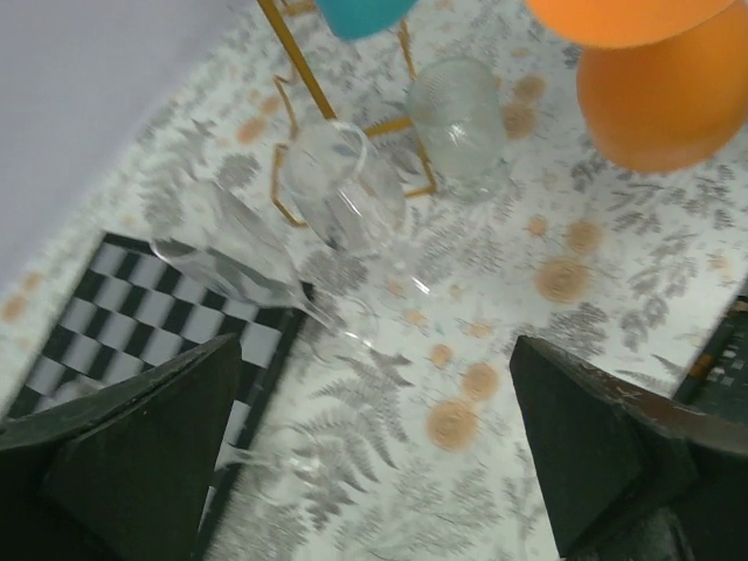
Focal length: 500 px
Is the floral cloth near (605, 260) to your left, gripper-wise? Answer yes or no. no
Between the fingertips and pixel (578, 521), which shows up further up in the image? In the image, the fingertips appear further up.
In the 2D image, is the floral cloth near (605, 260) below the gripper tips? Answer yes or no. No.
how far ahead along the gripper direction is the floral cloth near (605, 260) Around 0.193 m forward.
